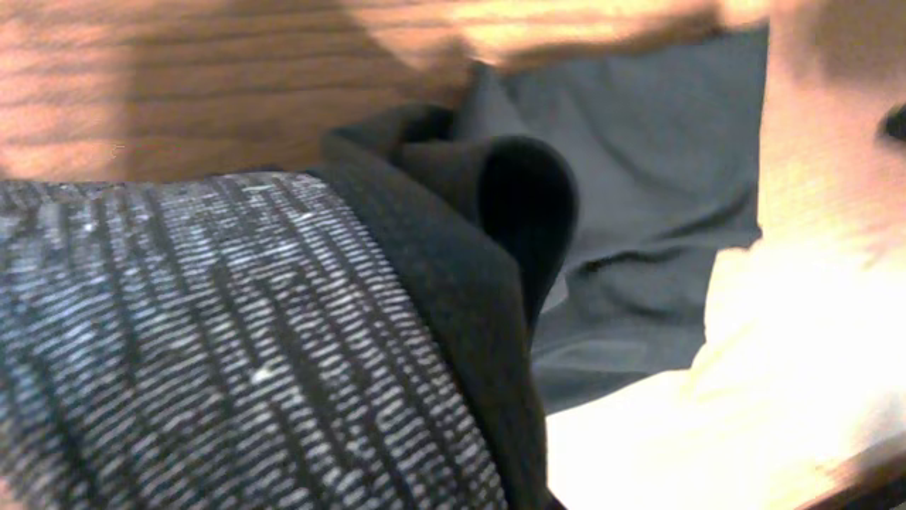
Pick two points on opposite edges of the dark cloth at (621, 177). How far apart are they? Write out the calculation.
Actual span: about 20.2 cm
Opposite edges: (606, 57), (647, 375)
Apparent span = sqrt((647 - 606)^2 + (375 - 57)^2) = 321 px
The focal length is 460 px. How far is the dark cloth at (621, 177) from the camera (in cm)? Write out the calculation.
Distance = focal length * actual span / apparent span = 460 * 20.2 / 321 = 28.9 cm
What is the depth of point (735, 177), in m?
0.299
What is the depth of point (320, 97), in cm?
22.7
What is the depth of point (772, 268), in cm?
32.0
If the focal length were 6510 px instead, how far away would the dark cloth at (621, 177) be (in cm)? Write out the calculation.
Distance = focal length * actual span / apparent span = 6510 * 20.2 / 321 = 409.7 cm
